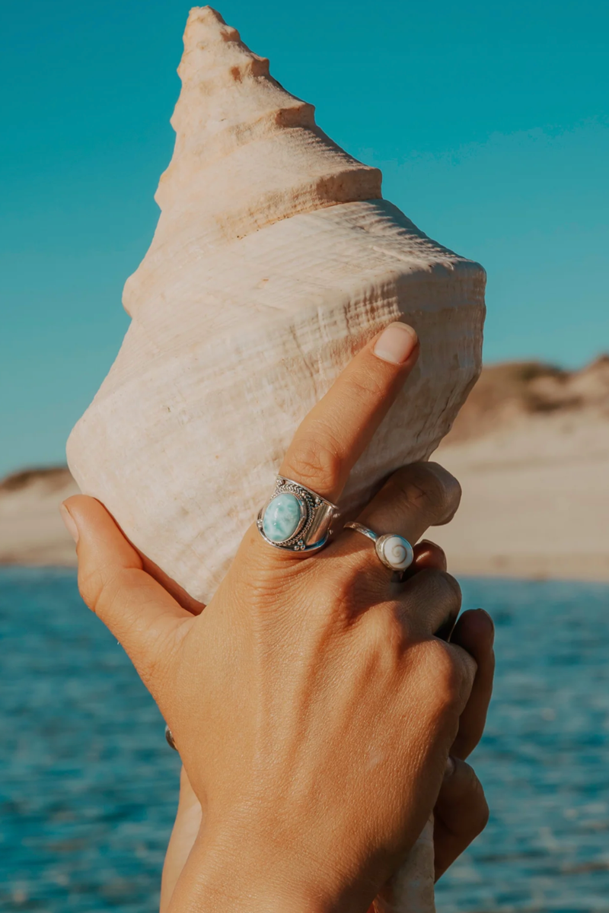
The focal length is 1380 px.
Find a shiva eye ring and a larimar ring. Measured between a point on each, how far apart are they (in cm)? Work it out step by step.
Shiva eye ring: pixel (387, 547), depth ≈ 46.6 cm
Larimar ring: pixel (296, 517), depth ≈ 45.0 cm
Gap across the image ≈ 3.2 cm
Depth gap = 46.6 − 45.0 = 1.6 cm
Straight-line distance = √(gap across the image² + depth gap²) = √(3.2² + 1.6²) = 3.6 cm
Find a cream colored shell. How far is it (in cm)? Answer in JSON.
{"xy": [259, 320], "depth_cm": 47.3}
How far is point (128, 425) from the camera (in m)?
0.494
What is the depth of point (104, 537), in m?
0.519
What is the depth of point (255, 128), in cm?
52.9
